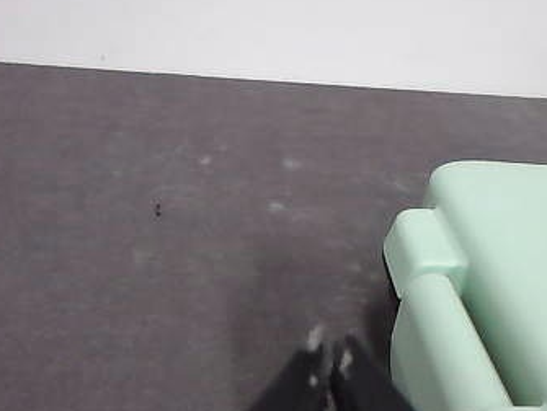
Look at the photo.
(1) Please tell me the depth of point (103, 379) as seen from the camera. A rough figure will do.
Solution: Roughly 34 centimeters from the viewpoint.
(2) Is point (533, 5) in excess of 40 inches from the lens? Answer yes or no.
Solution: no
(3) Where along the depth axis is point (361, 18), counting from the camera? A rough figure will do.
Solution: 72 centimeters or so.
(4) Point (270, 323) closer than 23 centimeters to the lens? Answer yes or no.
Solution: no
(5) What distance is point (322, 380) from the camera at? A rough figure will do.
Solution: 10 centimeters or so.
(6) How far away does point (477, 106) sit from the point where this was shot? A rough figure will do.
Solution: Its depth is about 72 centimeters.
